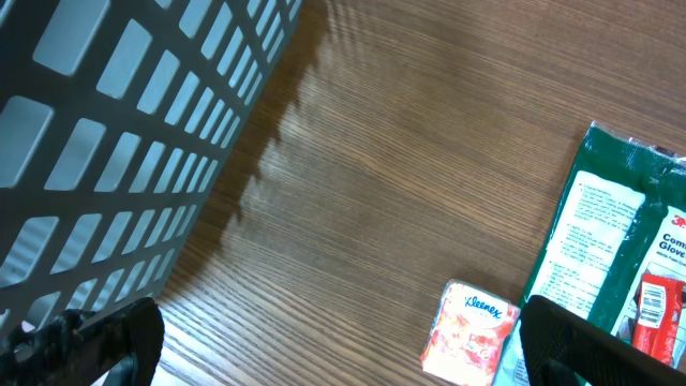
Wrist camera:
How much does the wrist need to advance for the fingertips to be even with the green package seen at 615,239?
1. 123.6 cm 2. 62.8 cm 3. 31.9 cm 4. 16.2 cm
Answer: 4
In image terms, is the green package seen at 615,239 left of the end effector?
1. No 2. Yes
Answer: 1
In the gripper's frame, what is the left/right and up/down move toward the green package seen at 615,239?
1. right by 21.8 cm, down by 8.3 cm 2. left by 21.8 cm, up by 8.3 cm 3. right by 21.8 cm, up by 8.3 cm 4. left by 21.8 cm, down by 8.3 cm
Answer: 1
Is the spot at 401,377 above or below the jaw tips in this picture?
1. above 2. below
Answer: 2
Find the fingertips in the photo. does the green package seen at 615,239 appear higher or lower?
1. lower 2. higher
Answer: 2
